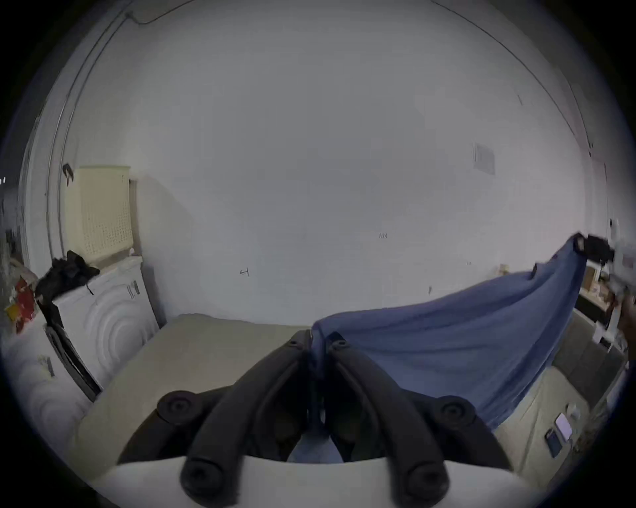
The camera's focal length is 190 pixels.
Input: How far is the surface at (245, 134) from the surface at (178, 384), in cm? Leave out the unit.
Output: 104.7
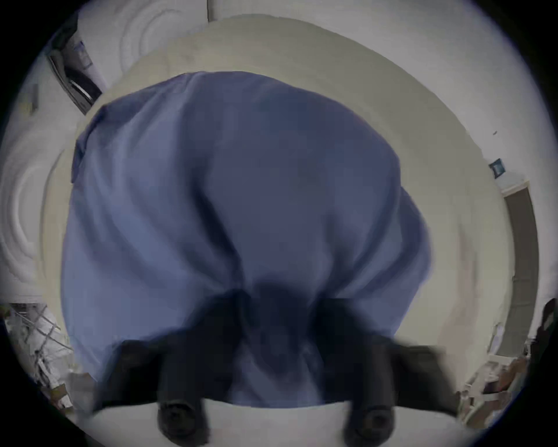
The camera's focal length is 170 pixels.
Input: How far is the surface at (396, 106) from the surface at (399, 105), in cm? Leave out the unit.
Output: 1.6
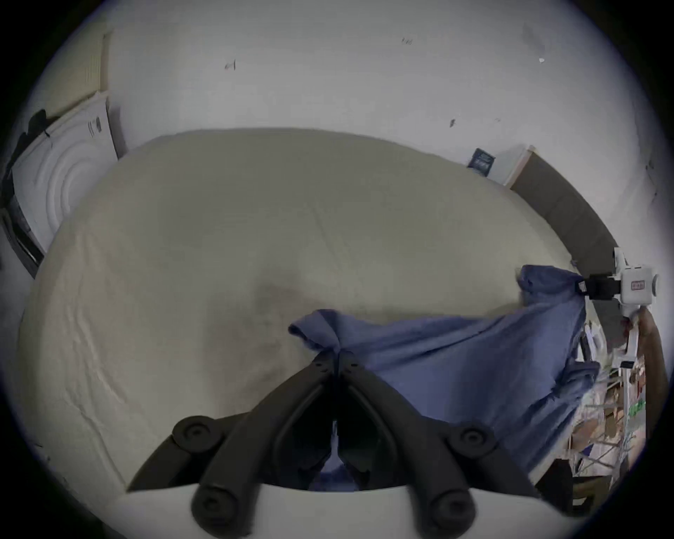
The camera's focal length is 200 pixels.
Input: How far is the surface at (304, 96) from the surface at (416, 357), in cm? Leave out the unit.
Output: 88.9
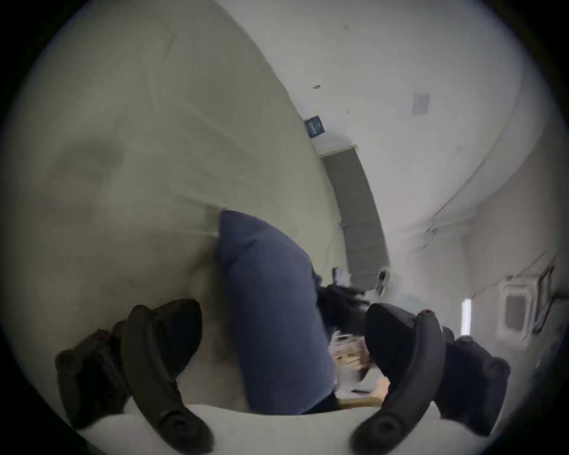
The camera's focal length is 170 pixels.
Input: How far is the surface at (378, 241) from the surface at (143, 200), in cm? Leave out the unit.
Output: 110.8
